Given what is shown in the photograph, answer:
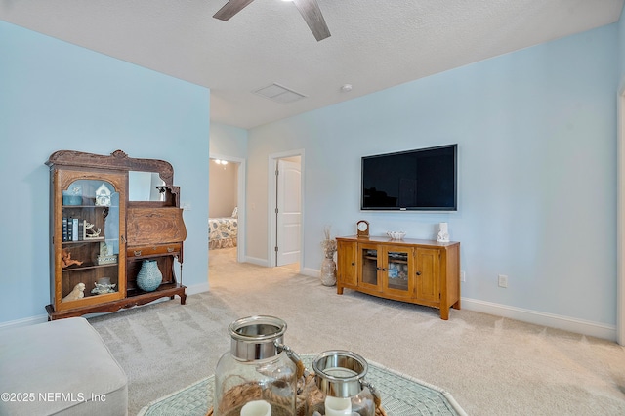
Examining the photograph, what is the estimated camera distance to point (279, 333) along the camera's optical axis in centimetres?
76

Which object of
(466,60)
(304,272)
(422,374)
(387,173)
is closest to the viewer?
(422,374)

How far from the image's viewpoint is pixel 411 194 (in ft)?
11.5

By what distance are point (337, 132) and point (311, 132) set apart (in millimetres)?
525

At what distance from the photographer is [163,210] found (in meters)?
3.19

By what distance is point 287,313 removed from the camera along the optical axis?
301 centimetres

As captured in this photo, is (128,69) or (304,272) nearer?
(128,69)

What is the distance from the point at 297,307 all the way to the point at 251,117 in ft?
10.8

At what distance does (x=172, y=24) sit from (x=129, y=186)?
64.6 inches

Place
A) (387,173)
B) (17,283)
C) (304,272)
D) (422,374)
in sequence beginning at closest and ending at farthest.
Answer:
(422,374) → (17,283) → (387,173) → (304,272)

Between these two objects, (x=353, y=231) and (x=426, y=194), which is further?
(x=353, y=231)

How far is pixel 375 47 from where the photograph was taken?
283 centimetres

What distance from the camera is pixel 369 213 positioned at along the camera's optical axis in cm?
400

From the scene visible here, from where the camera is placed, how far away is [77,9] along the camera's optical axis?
2.34m

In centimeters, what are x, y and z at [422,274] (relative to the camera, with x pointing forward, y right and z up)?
(302, 112, -68)

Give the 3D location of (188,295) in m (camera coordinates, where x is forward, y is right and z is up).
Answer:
(3.64, -1.52, -1.07)

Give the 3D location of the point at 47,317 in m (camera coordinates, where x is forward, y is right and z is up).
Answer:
(2.70, -2.41, -1.00)

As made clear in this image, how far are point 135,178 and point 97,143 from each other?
1.56ft

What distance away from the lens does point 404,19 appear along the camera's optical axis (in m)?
2.41

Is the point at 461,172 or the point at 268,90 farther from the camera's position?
the point at 268,90

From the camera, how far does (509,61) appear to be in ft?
9.68

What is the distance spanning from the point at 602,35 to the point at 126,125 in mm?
4564

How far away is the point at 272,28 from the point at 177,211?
2.10 m
